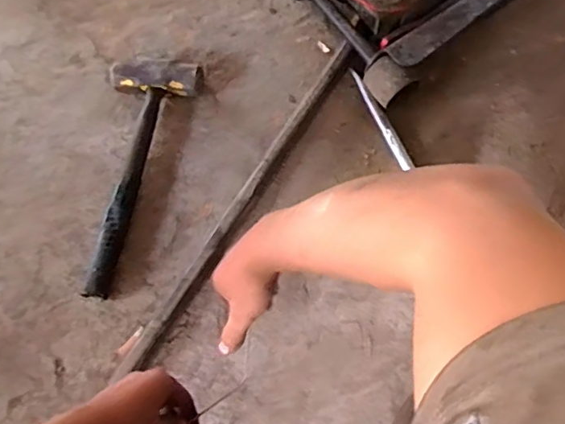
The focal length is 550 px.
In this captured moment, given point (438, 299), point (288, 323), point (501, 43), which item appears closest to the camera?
point (438, 299)

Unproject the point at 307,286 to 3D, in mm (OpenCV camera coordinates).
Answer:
(31, 87, 670)

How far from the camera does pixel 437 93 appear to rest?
72.5 centimetres

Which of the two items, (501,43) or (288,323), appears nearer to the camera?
(288,323)

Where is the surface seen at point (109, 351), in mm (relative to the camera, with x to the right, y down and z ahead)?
(-197, 159, 670)

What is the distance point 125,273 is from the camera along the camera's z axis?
685 millimetres

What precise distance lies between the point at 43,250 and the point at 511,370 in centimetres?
63.2

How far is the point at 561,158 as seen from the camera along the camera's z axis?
0.693 metres

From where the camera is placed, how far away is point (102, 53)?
2.551ft

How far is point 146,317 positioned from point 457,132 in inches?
17.82

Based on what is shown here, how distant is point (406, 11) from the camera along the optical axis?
27.85 inches

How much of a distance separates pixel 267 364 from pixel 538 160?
1.402 feet

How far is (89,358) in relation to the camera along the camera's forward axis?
0.671m

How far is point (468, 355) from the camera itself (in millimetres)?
201

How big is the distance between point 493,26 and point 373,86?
8.68 inches

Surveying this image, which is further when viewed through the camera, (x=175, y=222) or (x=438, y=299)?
(x=175, y=222)

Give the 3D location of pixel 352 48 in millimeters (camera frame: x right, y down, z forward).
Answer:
(97, -224, 732)

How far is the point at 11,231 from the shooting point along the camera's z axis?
2.316 feet

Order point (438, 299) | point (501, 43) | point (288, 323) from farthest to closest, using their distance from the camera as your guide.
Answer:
point (501, 43) → point (288, 323) → point (438, 299)

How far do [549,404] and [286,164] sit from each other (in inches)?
21.89

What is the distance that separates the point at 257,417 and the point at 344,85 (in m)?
0.430

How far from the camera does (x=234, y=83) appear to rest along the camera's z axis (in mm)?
752

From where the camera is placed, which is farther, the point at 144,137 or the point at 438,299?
the point at 144,137
